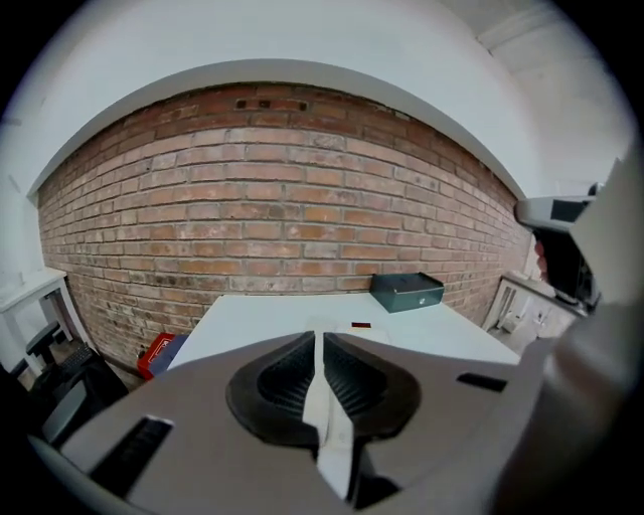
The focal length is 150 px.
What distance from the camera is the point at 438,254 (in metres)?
0.610

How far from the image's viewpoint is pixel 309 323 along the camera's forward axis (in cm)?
38.9

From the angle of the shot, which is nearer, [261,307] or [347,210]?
[261,307]

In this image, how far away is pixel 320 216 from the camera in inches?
18.40

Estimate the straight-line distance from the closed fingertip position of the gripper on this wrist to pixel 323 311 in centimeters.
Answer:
35.3

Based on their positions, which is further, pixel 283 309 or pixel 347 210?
pixel 347 210

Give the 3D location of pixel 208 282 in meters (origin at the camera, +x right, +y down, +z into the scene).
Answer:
(-0.388, 0.084, 0.449)

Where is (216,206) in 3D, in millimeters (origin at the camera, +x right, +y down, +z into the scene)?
(-320, -156, 398)

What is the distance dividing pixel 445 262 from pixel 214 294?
100.9 centimetres

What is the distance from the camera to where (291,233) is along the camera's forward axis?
0.464 m

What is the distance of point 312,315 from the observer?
425 mm

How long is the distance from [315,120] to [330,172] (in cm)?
18.3

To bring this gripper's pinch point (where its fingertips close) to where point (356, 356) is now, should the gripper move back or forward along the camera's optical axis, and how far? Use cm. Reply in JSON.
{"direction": "back", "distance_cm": 3.9}

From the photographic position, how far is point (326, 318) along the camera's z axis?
1.358ft

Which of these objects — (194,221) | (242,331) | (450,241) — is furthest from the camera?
(450,241)

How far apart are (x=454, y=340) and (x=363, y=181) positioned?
550 millimetres

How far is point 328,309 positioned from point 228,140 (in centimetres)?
61.1

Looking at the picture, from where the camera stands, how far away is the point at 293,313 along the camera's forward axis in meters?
0.425

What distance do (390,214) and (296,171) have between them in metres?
0.355

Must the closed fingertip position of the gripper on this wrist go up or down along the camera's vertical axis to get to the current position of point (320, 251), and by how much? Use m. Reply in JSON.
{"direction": "up", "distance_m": 0.072}

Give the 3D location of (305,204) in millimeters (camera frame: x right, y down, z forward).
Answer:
(-50, -163, 450)

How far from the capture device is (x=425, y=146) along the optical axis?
1.525 feet

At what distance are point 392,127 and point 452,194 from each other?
1.346 feet

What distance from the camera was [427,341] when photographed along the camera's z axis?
1.042 ft

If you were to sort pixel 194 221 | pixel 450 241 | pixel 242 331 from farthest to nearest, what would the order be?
1. pixel 450 241
2. pixel 194 221
3. pixel 242 331

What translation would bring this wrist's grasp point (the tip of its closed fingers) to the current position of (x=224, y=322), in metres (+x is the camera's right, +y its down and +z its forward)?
(-0.266, 0.120, 0.238)
